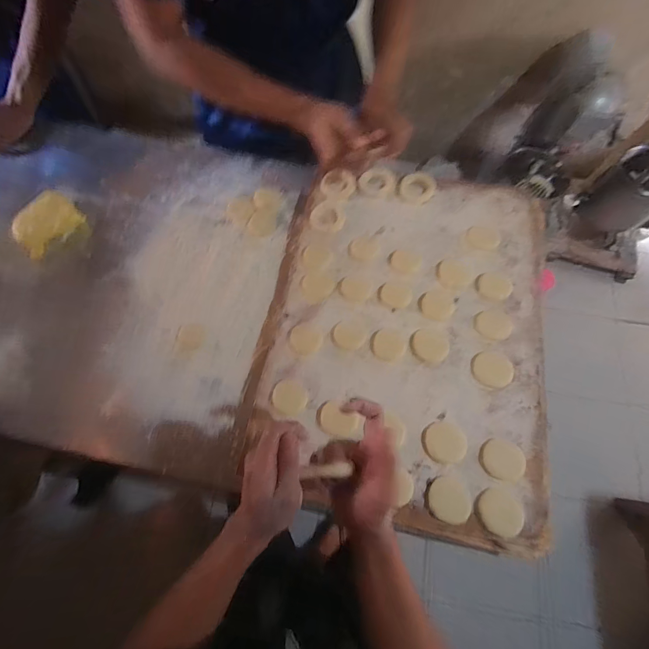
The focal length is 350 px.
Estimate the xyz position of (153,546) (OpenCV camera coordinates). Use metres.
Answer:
(-0.710, 0.923, 1.458)

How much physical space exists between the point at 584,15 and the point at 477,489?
1.727 meters

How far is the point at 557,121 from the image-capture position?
3.995 feet

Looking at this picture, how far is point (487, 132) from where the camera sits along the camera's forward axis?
160.6 cm

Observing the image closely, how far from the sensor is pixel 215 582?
1.177 ft

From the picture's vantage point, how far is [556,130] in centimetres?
122.1

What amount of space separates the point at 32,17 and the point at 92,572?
5.480ft

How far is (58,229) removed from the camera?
64.7 centimetres

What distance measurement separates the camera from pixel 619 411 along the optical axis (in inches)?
59.24

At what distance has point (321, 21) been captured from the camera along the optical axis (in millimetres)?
620

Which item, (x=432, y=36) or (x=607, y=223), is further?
(x=607, y=223)

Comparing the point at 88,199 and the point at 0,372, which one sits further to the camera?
the point at 88,199

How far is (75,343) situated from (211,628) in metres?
0.478

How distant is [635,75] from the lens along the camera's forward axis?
1372 mm

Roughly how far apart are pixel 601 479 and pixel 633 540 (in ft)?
1.227

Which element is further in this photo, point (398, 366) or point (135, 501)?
point (135, 501)

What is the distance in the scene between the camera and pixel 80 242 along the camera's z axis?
66.4 cm

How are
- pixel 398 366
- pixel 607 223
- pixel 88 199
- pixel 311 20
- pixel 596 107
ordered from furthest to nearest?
pixel 607 223, pixel 596 107, pixel 88 199, pixel 311 20, pixel 398 366

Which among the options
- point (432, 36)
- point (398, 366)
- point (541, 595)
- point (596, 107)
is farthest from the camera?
point (432, 36)

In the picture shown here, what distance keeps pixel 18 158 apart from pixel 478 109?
169.0cm

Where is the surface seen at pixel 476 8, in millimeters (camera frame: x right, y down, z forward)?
(570, -1181, 1312)

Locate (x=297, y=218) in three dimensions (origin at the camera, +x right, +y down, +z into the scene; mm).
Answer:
(-54, -209, 694)

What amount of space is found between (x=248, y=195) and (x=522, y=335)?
22.14 inches
